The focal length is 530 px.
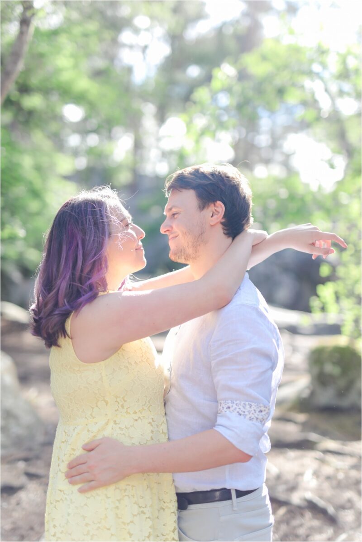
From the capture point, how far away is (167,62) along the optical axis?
2116 centimetres

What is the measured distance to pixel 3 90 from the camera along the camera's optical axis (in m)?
4.14

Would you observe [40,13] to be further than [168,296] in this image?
Yes

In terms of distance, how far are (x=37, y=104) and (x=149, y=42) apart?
13.6 metres

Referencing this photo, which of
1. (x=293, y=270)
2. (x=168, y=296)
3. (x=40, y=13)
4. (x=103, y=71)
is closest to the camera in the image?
(x=168, y=296)

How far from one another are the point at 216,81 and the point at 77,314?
5290 millimetres

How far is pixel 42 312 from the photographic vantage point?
6.32 feet

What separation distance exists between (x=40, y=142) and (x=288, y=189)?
5.05 metres

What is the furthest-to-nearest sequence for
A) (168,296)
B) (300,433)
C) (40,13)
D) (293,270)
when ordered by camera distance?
(293,270) > (300,433) > (40,13) > (168,296)

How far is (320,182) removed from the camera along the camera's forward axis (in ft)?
21.8

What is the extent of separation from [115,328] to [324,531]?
3.13 m

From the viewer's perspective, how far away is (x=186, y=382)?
1991mm

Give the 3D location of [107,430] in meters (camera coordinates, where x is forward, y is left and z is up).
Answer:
(1.85, 0.26, -0.56)

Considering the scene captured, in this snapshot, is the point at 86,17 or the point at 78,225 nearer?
the point at 78,225

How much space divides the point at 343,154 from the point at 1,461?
5.25 metres

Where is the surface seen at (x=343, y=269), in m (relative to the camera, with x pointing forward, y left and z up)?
(7.16, -2.19, 0.02)

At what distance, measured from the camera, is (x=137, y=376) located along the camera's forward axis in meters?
1.92

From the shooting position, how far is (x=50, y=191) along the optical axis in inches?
316

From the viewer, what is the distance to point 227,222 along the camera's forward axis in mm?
2221

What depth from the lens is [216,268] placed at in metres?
1.94

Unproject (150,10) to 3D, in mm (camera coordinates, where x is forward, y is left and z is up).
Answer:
(8609, 503, 4228)

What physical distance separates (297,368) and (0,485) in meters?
6.47

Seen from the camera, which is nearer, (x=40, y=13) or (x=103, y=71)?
(x=40, y=13)
